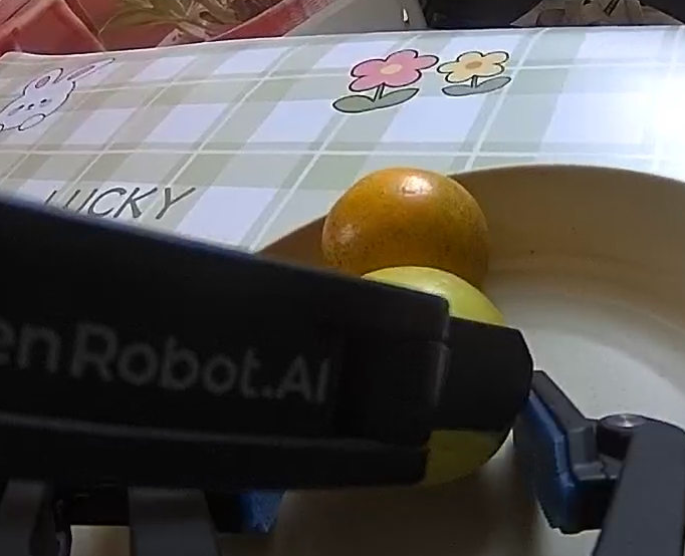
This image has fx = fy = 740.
Prompt: What's the depth of pixel [396, 397] in this frame?
Response: 7.3cm

Prompt: is pixel [533, 298] more distant from the lens than pixel [225, 92]
Response: No

Prompt: Which one's nearer, pixel [615, 87] or pixel [411, 420]?
Response: Pixel [411, 420]

Prompt: nearer the camera? pixel [612, 127] or pixel [377, 264]
Response: Pixel [377, 264]

Prompt: What is the Euclidean distance between pixel [396, 397] and pixel [615, 87]?
Response: 23.4cm

Prompt: From pixel [225, 92], how far is pixel [533, 298]?
Response: 22.5cm

